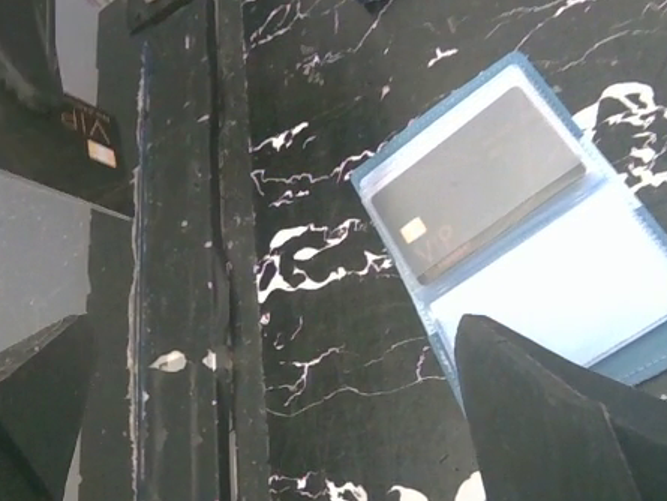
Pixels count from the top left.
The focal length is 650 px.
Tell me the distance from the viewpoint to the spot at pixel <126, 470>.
Depth: 388 mm.
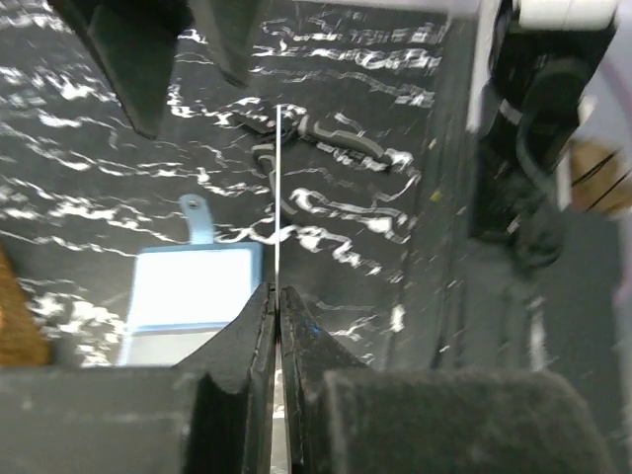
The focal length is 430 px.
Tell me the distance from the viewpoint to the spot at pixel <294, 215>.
Depth: 385 mm.
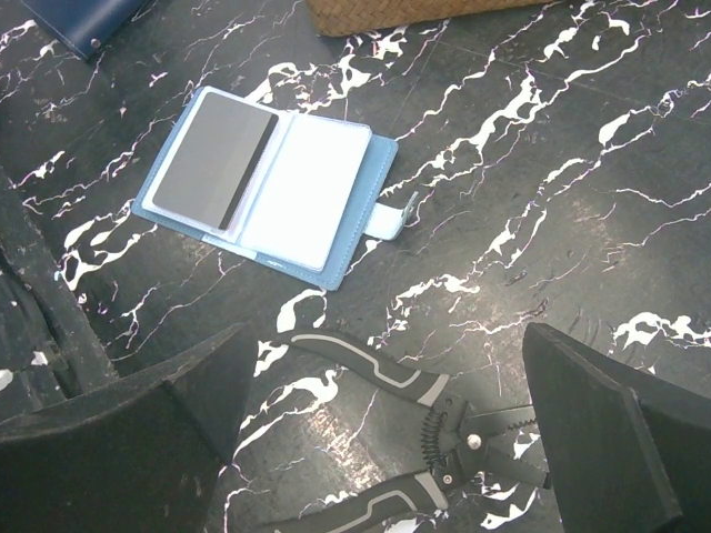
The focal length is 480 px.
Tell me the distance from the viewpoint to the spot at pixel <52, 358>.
Depth: 332 mm.
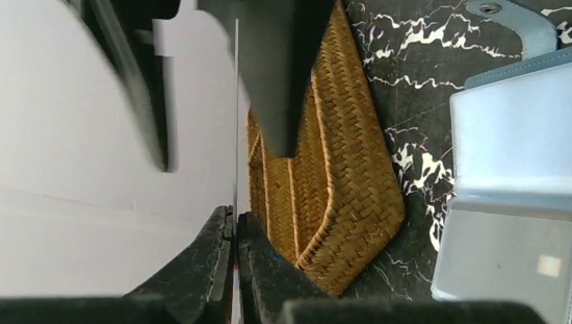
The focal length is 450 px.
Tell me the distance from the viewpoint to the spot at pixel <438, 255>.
Depth: 285 mm.
